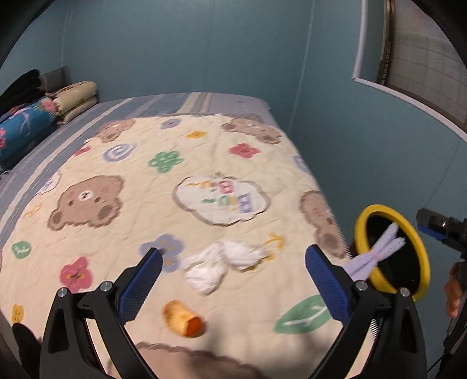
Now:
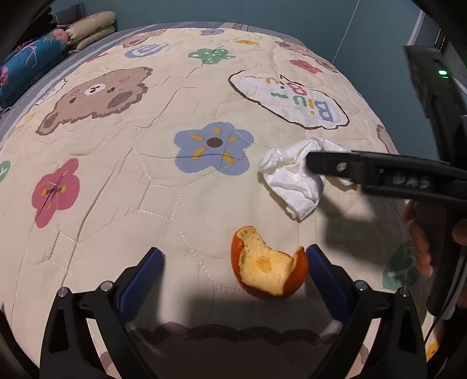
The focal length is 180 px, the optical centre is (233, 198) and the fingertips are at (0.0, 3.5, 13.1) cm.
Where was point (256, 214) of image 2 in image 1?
[181, 293]
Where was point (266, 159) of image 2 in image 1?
[185, 263]
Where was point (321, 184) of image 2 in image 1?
[221, 272]
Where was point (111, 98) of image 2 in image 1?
[99, 210]
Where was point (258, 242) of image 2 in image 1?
[181, 307]
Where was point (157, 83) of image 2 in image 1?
[127, 198]
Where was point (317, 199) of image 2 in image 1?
[216, 282]
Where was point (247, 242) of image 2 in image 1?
[174, 308]
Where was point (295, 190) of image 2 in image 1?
[200, 280]
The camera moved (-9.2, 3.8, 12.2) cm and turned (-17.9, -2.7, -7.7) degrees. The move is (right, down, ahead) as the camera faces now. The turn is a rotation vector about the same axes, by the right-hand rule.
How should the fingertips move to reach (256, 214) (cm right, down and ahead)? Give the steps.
In image 1: (181, 293)
Lens distortion: too large to triangulate
Depth by eye ≈ 13.2 cm
Right of the camera = (x - centre x) * depth / focal length = (256 - 233) * 13.2 / 180 = 1.7 cm
Down from the camera = (y - centre y) * depth / focal length = (214 - 198) * 13.2 / 180 = 1.2 cm
Offset = (right, down, depth) - fingertips = (1.7, 1.2, 13.2) - (0.0, 3.5, 13.1) = (1.7, -2.3, 0.1) cm
Between the fingers? no
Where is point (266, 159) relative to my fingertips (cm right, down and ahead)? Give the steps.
In image 1: (185, 263)
Lens distortion: too large to triangulate
Depth by eye ≈ 13.7 cm
Right of the camera ≈ 2.6 cm
Down from the camera ≈ -3.1 cm
Offset = (right, down, depth) - fingertips = (2.6, -3.1, 13.7) - (0.0, 3.5, 13.1) = (2.6, -6.6, 0.6) cm
Between the fingers? no
